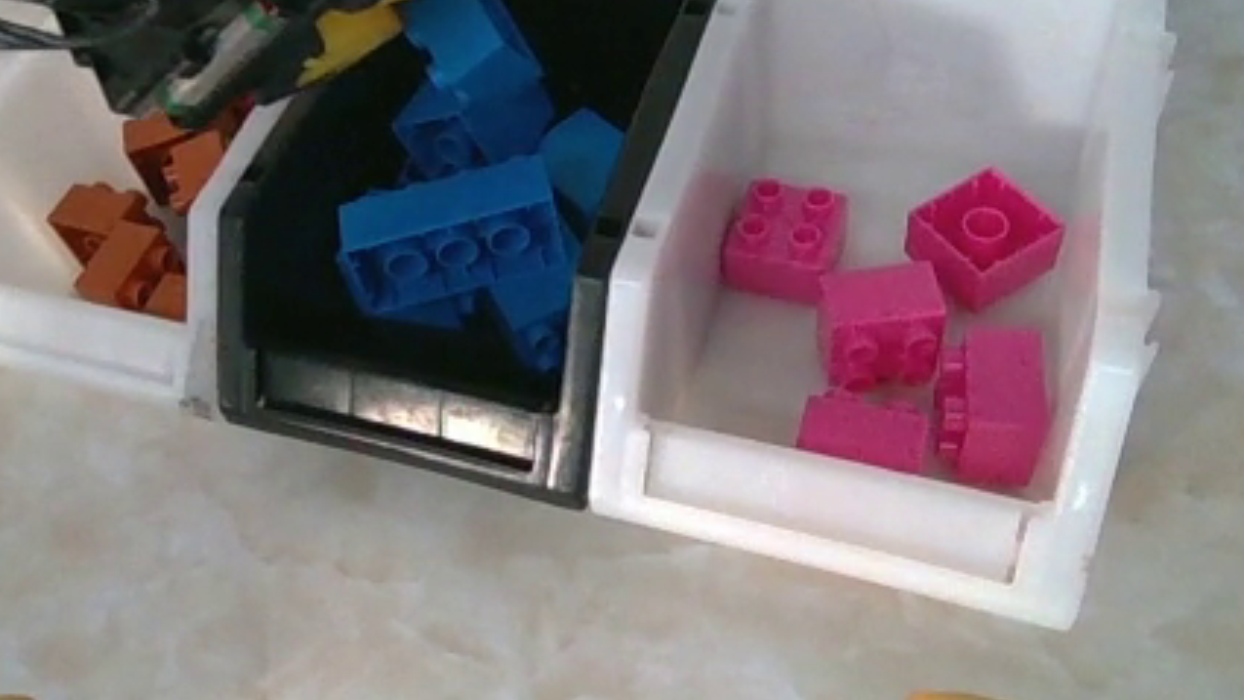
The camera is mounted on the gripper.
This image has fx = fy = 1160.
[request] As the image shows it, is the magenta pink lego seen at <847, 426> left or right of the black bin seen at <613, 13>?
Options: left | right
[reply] right
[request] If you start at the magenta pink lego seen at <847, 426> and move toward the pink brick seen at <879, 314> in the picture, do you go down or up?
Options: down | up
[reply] up
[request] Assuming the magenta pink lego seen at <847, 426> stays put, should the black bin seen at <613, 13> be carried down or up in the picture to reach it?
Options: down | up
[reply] down
